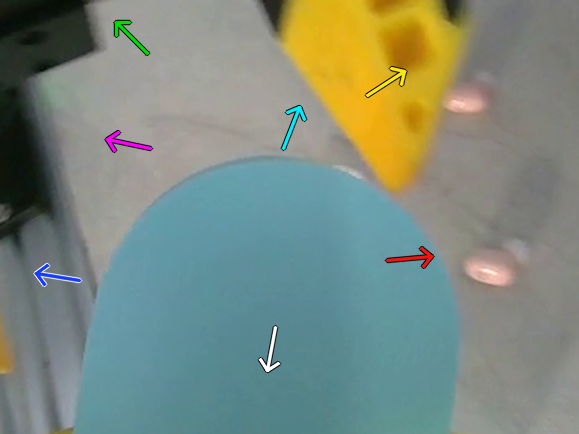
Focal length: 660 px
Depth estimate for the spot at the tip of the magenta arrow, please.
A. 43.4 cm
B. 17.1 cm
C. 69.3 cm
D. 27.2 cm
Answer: A
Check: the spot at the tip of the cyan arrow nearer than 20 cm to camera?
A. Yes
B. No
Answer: B
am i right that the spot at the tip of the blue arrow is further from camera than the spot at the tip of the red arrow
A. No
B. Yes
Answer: B
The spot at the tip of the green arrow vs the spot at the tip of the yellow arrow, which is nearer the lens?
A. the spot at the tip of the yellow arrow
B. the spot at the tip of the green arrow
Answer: A
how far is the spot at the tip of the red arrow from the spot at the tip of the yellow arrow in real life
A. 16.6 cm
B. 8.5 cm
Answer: B
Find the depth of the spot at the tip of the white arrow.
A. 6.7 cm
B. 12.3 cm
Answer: A
